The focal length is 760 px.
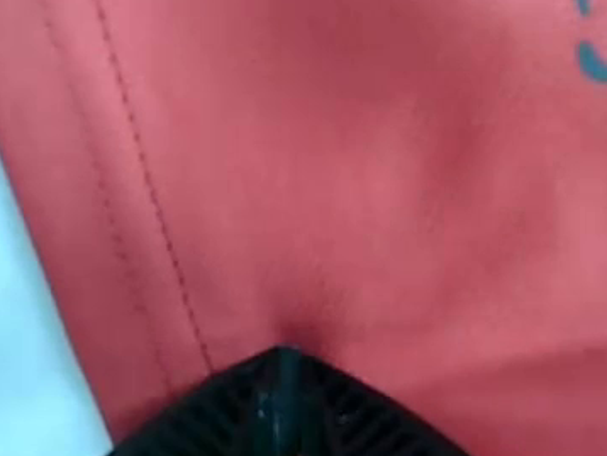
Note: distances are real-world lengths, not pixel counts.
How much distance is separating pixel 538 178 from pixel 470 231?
0.014 metres

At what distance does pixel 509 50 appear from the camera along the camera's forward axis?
0.121 m

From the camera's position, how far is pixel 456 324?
128mm

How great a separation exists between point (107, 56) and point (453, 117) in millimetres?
53

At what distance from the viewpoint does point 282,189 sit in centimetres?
12.0

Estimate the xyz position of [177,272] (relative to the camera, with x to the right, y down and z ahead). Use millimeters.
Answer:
(-20, 7, 120)

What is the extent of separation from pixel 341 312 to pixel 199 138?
0.118ft

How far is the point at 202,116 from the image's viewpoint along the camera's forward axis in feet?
0.383

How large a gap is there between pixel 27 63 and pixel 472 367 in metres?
0.085

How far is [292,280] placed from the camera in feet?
0.404

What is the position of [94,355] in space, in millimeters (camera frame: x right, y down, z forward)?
(-33, 20, 123)

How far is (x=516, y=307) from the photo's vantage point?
12.8cm

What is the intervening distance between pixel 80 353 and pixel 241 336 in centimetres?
2.5

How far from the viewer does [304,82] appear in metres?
0.119

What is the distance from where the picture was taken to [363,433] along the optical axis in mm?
101

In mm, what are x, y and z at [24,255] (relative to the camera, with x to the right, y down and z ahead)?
(-43, 4, 119)

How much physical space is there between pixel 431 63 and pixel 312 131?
22 mm

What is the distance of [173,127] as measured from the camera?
0.380 feet
